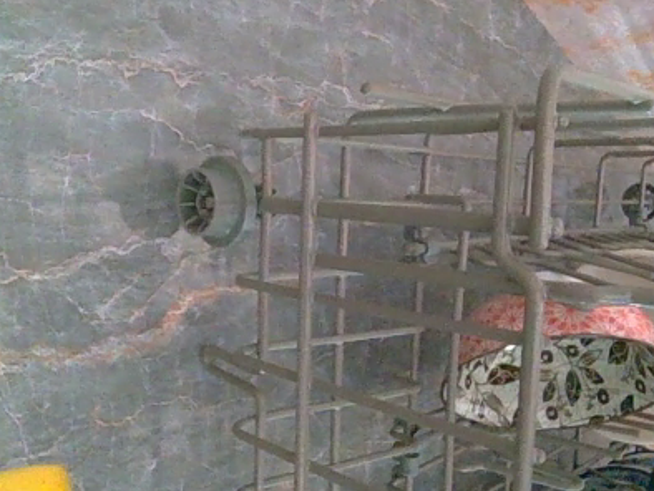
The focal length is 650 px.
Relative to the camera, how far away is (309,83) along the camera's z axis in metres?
0.321

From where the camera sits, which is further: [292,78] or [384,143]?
[384,143]

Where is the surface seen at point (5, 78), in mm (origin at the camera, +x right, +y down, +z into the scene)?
(-108, -56, 223)

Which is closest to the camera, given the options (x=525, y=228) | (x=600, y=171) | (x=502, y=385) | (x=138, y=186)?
(x=525, y=228)

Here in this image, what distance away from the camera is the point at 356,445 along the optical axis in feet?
1.197

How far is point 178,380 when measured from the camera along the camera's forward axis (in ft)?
0.918

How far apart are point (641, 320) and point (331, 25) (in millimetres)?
207

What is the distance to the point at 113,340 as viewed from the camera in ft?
0.844

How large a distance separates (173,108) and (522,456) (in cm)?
19.0

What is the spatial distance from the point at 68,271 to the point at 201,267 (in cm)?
5.8

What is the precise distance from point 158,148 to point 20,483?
195 mm

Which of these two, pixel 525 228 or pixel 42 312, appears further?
pixel 42 312

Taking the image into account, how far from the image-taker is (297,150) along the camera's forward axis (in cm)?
31.8

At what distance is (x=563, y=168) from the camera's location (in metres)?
0.522

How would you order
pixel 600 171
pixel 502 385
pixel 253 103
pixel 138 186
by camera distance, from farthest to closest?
pixel 600 171
pixel 502 385
pixel 253 103
pixel 138 186

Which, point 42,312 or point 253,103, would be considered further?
point 253,103

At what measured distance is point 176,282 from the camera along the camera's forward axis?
0.276m

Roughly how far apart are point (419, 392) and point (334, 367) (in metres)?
0.082

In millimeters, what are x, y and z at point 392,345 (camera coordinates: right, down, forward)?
(39, 59, 382)

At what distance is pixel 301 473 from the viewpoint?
21.8 centimetres

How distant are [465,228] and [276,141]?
0.513 feet

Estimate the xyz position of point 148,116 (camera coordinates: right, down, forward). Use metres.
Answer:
(-0.070, -0.051, 0.261)

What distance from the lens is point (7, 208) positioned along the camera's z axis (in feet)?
0.743
